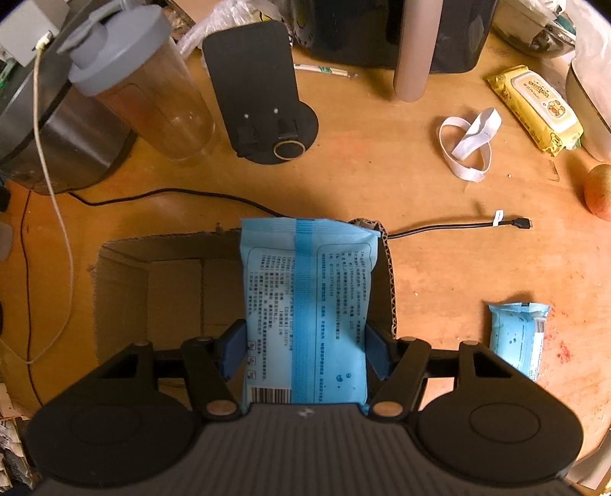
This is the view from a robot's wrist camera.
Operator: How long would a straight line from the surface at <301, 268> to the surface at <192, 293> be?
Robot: The distance is about 0.159 metres.
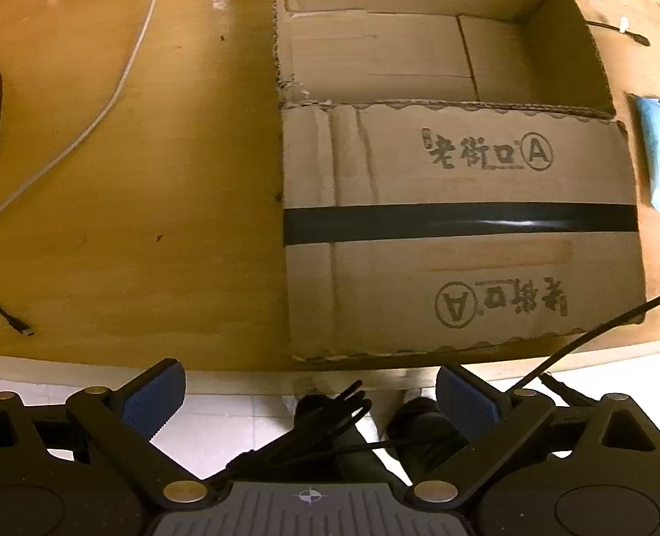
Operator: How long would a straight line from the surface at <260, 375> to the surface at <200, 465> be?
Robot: The distance is about 0.879 metres.
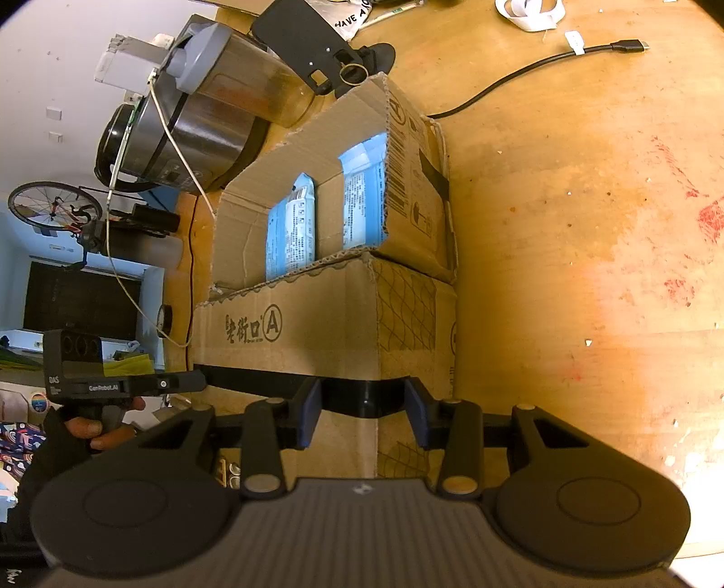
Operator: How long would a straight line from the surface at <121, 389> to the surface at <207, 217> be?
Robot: The distance is about 0.426 metres.
